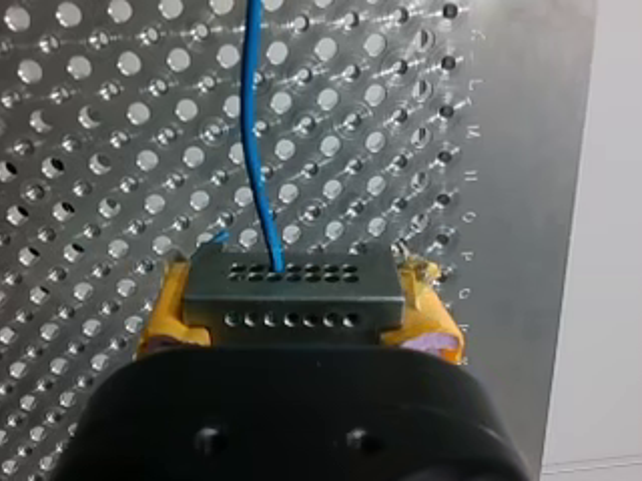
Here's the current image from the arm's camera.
camera proximity pixel [524, 213] vs pixel [640, 401]: Pixel [524, 213].
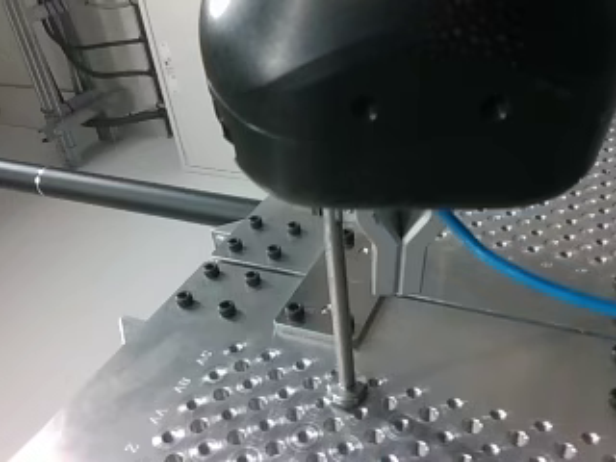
camera proximity pixel [41, 299] vs pixel [106, 384]: Pixel [106, 384].
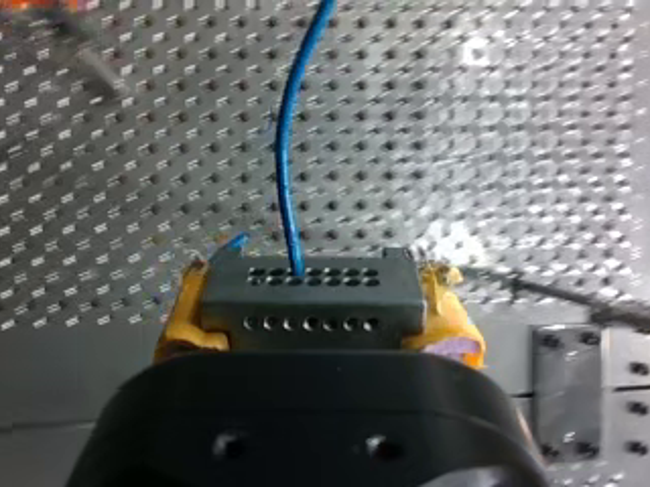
camera proximity the grey connector at [311, 293] vs pixel [413, 175]: The grey connector at [311, 293].
